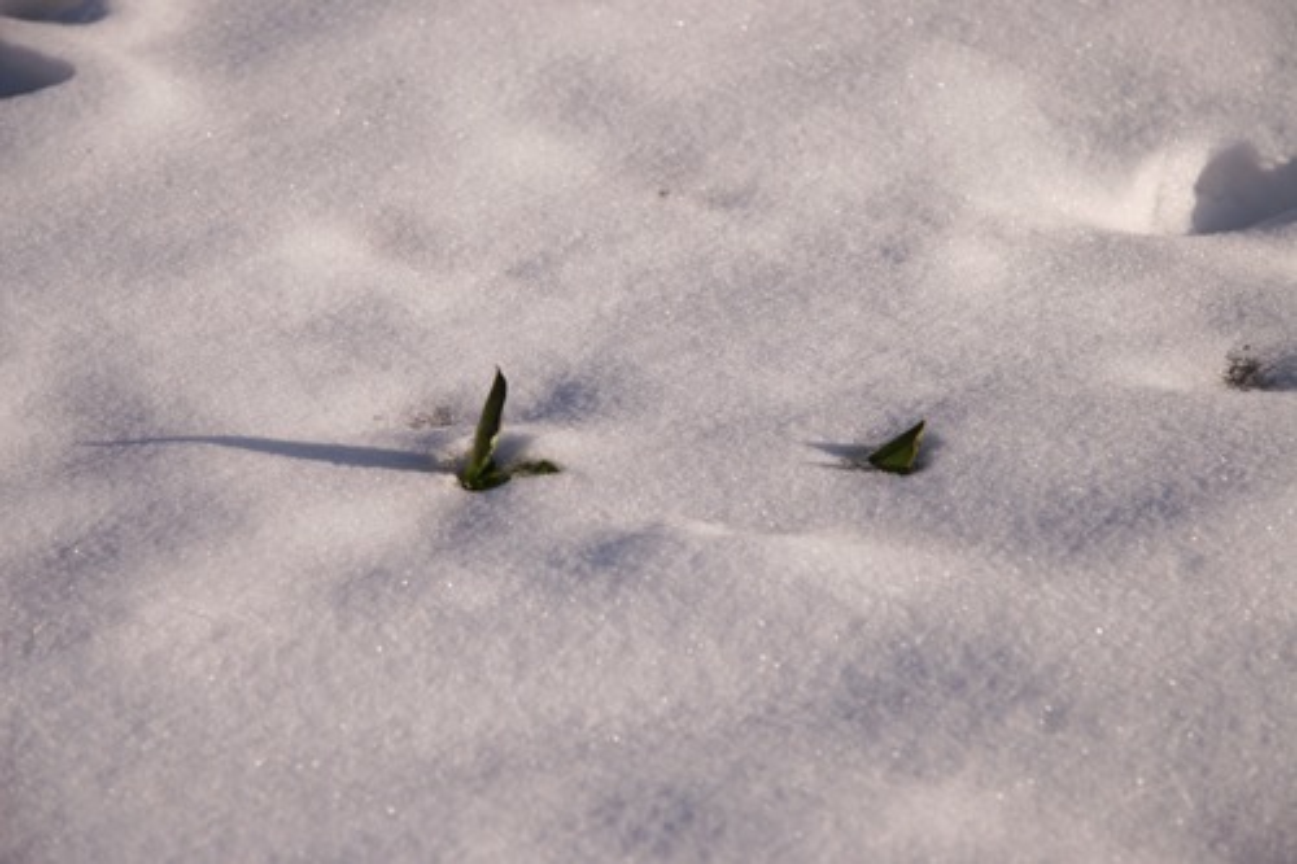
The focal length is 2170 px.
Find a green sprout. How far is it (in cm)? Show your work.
Pixel: (486, 447)
Edges: (496, 369), (496, 483)
Span in the image = 483 − 369 = 114 px
Real span ≈ 5.5 cm
Distance from the camera = focal length × real span ÷ span in the image = 2170 × 5.5 ÷ 114 = 104.7 cm
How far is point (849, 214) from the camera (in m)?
1.204
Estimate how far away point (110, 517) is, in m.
1.027
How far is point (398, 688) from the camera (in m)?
0.951
